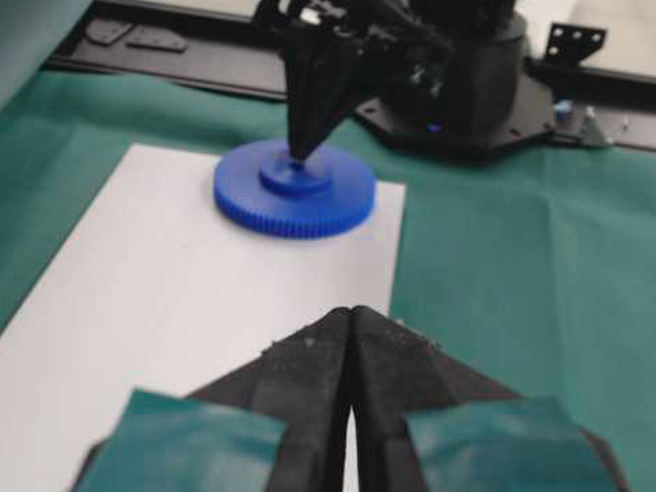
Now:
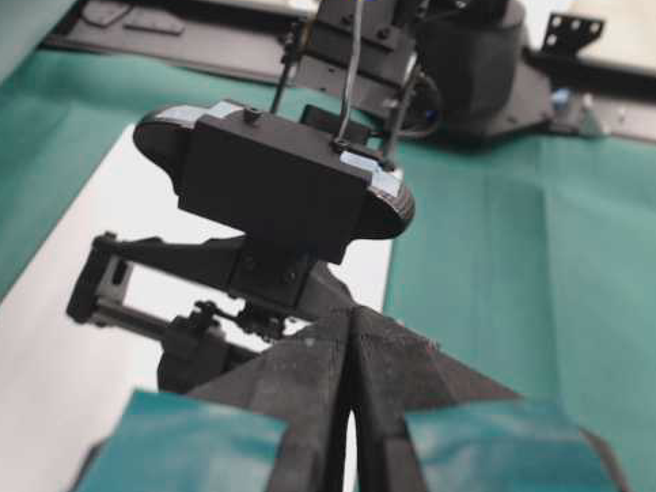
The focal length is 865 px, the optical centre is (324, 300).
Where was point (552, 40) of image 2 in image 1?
[553, 50]
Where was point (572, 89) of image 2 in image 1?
[574, 99]
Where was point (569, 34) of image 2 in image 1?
[571, 45]
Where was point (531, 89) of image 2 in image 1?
[534, 100]
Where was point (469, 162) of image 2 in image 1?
[472, 175]
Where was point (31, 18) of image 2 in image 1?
[35, 39]
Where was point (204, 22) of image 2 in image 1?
[206, 40]
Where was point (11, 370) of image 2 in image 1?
[18, 392]
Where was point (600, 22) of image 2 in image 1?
[602, 32]
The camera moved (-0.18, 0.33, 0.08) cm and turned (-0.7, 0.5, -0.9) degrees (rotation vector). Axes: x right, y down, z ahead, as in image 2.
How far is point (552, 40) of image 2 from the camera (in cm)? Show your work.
Same point in image 1: (553, 50)
Lens distortion: small
Without the rotation = (553, 50) rotated by (0.7, -0.5, 0.9) degrees = (550, 43)
Parallax in y = 43 − 40 = 3 px, too small to triangulate
Depth ≈ 89.1 cm
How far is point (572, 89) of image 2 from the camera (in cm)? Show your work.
Same point in image 1: (574, 99)
Lens distortion: small
Without the rotation = (574, 99) rotated by (0.7, -0.5, 0.9) degrees = (570, 92)
Parallax in y = 92 − 89 = 3 px, too small to triangulate
Depth ≈ 86.1 cm
